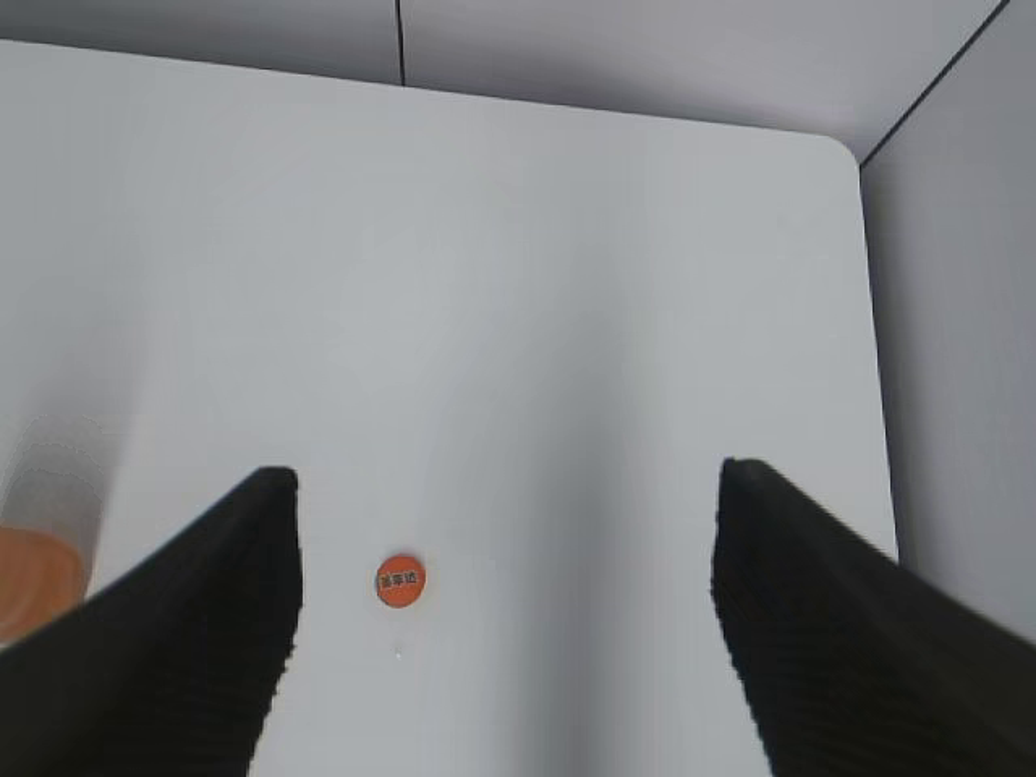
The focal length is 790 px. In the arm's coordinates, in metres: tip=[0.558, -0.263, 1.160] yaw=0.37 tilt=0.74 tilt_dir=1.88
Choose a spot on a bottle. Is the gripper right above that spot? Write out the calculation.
Bottle: pixel (29, 588)
Going straight down, the gripper lands at: (467, 595)
Error right in the image ≈ -0.234 m
Error up in the image ≈ 0.004 m
Image right, in the arm's axes = (cos(yaw), sin(yaw)) = (cos(0.37), sin(0.37)) = (0.932, 0.362)
Image up, in the arm's axes = (-sin(yaw), cos(yaw)) = (-0.362, 0.932)
Move = error right × image right + error up × image up = -0.234 × (0.932, 0.362) + 0.004 × (-0.362, 0.932) = (-0.220, -0.081) m
Goal = tip + move = (0.558, -0.263) + (-0.220, -0.081) = (0.338, -0.344) m
Length of the move = √((-0.220)² + (-0.081)²) = 0.234 m
Lined up (within 0.02 m)? 0.234 ≥ 0.02, so no
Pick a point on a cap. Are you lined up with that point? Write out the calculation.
Cap: pixel (400, 580)
Going straight down, the gripper lands at: (467, 595)
Error right in the image ≈ -0.041 m
Error up in the image ≈ 0.008 m
Image right, in the arm's axes = (cos(yaw), sin(yaw)) = (cos(0.37), sin(0.37)) = (0.932, 0.362)
Image up, in the arm's axes = (-sin(yaw), cos(yaw)) = (-0.362, 0.932)
Move = error right × image right + error up × image up = -0.041 × (0.932, 0.362) + 0.008 × (-0.362, 0.932) = (-0.041, -0.007) m
Goal = tip + move = (0.558, -0.263) + (-0.041, -0.007) = (0.517, -0.270) m
Length of the move = √((-0.041)² + (-0.007)²) = 0.042 m
Lined up (within 0.02 m)? 0.042 ≥ 0.02, so no
